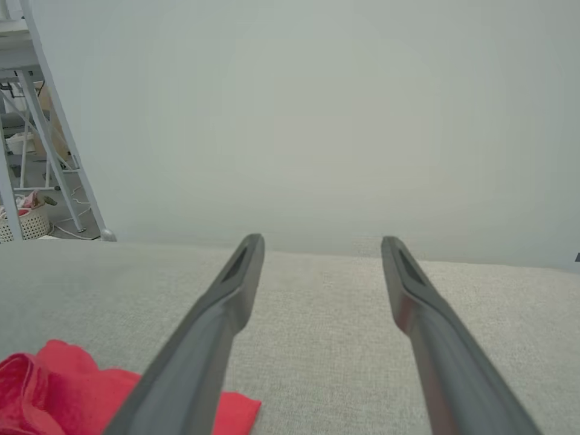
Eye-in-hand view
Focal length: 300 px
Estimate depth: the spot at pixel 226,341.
I'd say 0.075 m.
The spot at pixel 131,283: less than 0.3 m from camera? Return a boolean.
False
